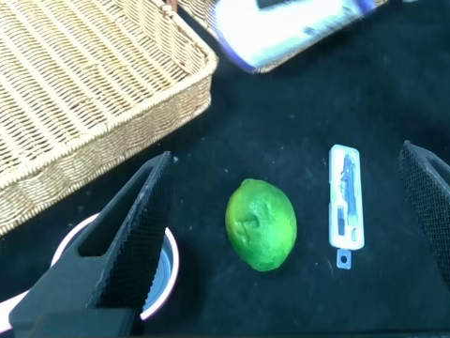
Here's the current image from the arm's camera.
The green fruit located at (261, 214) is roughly 6.8 cm across.
